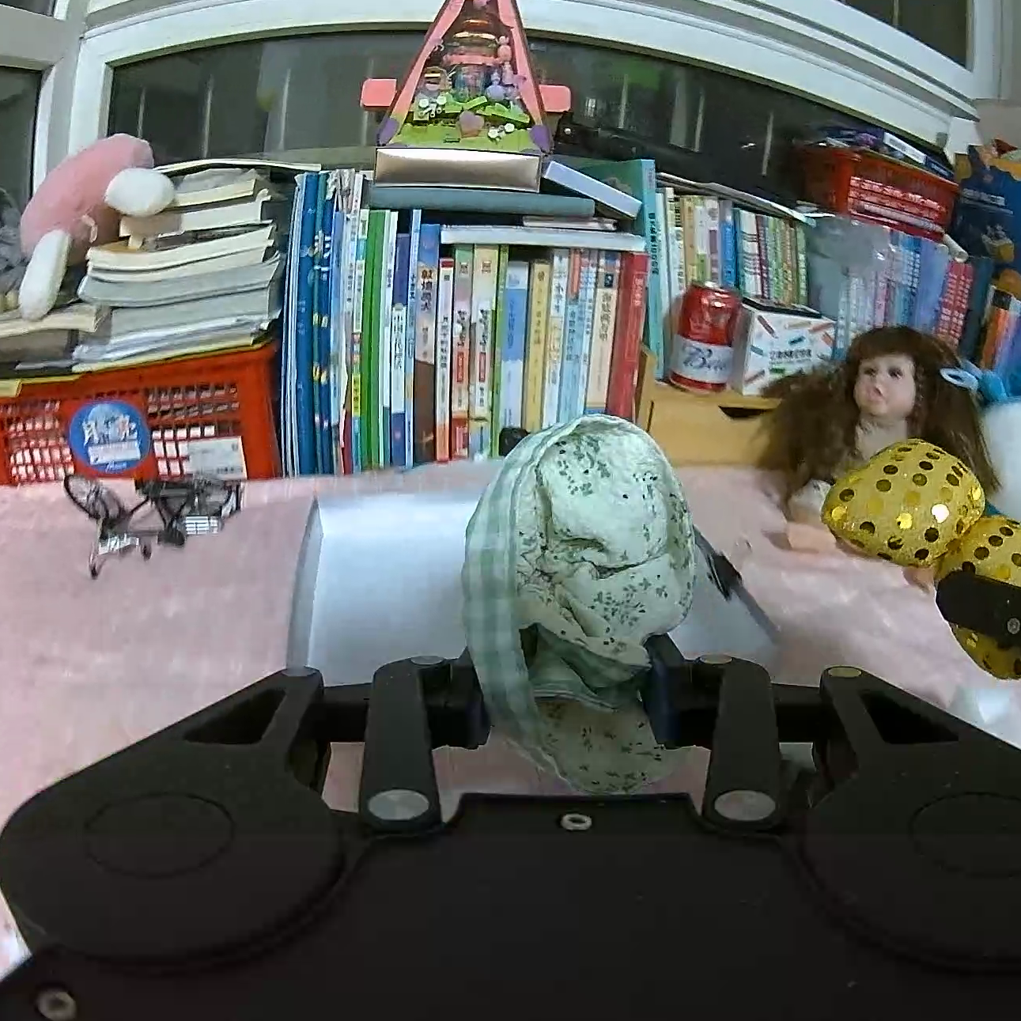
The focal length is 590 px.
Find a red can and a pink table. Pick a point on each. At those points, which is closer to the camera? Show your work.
Red can: pixel (706, 334), depth ≈ 58.5 cm
Pink table: pixel (105, 650), depth ≈ 29.9 cm
Depths: 29.9 < 58.5
Answer: pink table
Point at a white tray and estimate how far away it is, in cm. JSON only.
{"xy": [374, 579], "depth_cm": 41.7}
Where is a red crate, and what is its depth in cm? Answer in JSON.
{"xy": [129, 421], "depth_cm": 45.3}
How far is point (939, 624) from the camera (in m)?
0.432
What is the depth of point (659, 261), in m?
0.591
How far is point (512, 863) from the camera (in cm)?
5.1
